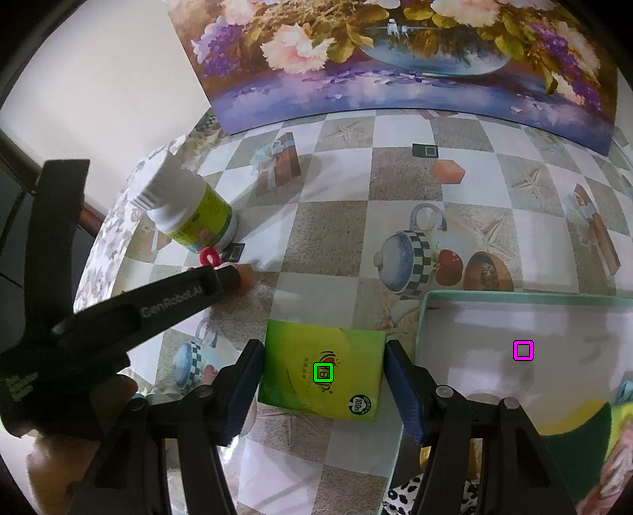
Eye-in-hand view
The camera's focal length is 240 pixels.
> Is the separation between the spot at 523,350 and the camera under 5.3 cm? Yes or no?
no
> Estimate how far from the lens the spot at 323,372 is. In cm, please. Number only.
10.9
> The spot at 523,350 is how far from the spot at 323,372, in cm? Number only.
12.8
